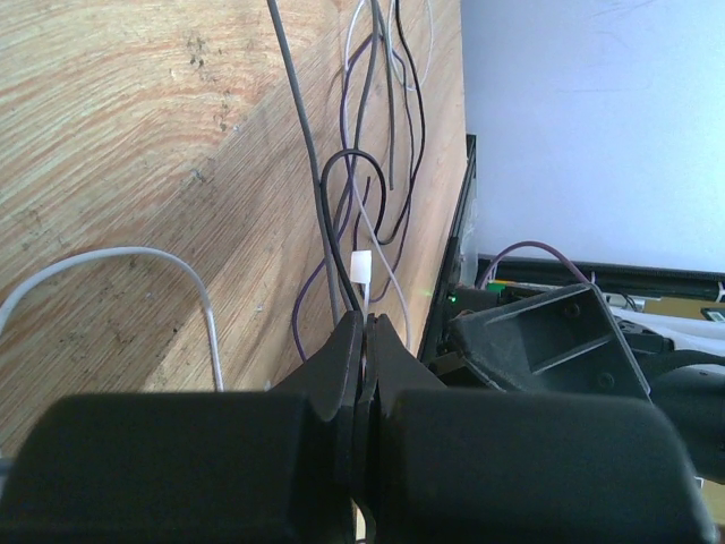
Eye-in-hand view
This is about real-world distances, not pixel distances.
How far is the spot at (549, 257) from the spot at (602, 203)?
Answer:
14.8 centimeters
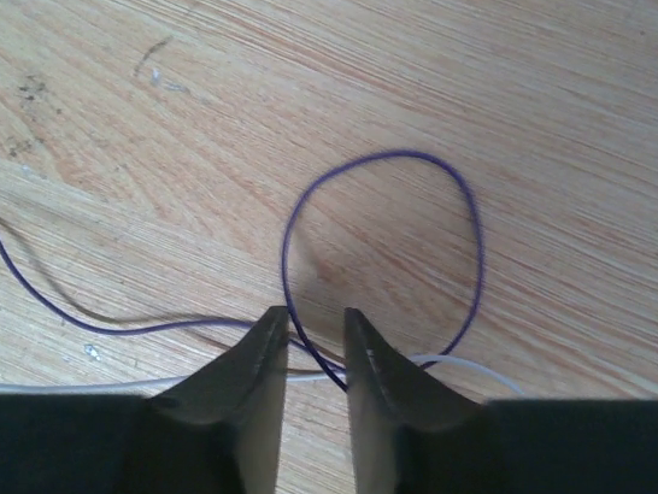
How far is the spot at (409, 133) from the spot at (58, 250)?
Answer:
12.4 centimeters
